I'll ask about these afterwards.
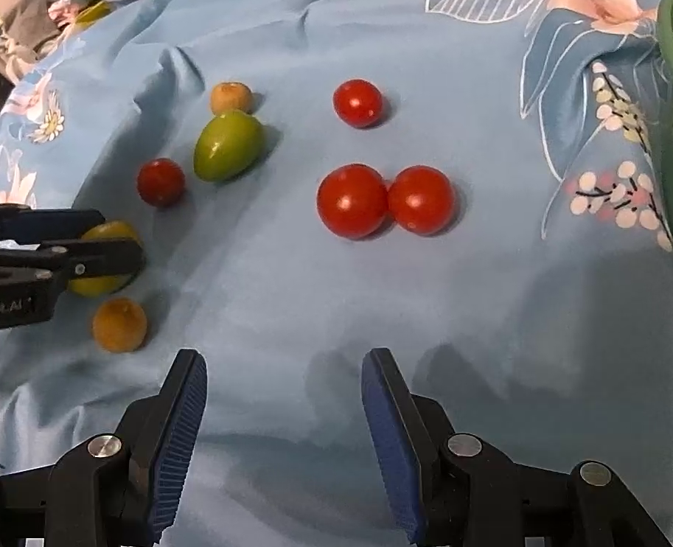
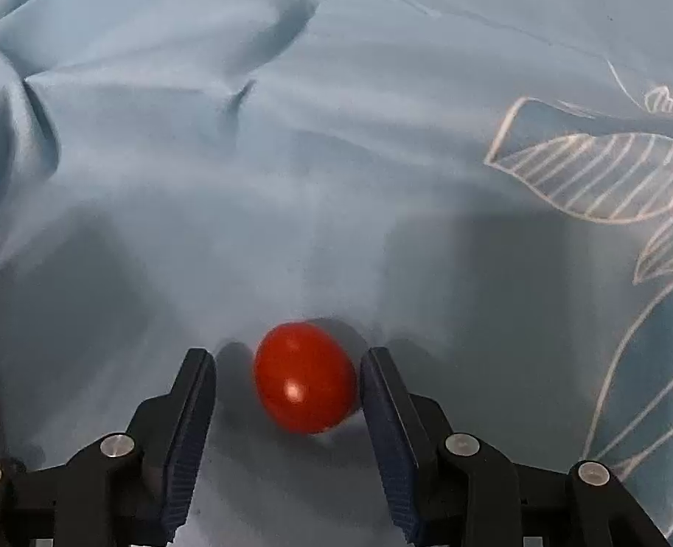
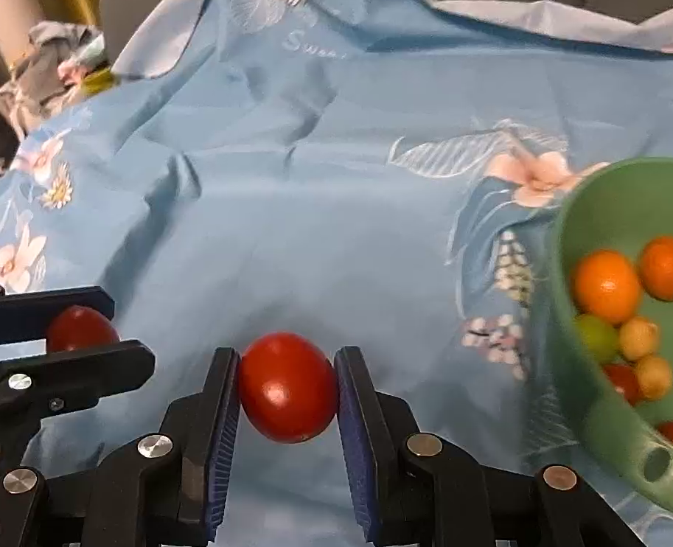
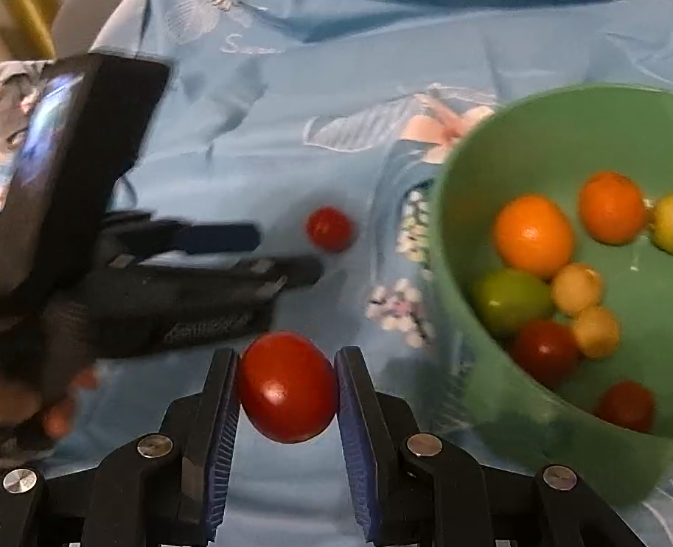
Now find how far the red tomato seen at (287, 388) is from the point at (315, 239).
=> 7.1 in
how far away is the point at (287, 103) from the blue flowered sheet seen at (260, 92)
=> 2.2 in
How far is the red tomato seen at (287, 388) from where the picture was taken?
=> 4.2 in
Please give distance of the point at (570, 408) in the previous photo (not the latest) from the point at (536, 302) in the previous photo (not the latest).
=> 2.9 in
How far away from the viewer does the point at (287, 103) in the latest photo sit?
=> 16.6 in
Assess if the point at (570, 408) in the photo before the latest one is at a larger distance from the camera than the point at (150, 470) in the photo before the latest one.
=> Yes
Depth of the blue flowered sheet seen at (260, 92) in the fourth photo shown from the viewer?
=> 17.9 in
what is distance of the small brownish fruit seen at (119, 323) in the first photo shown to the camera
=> 7.5 in
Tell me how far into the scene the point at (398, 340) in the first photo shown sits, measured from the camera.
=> 6.6 in
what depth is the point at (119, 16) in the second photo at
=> 8.1 in
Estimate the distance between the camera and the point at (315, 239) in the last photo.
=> 11.0 in
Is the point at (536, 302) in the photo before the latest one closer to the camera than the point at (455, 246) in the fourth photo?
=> No
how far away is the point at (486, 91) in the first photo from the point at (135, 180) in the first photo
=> 8.6 in
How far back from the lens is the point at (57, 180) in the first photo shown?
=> 12.0 in
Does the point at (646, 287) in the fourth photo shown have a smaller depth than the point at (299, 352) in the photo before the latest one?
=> No
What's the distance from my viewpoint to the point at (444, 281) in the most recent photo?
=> 6.1 in
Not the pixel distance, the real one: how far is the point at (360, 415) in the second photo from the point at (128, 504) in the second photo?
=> 2.8 in
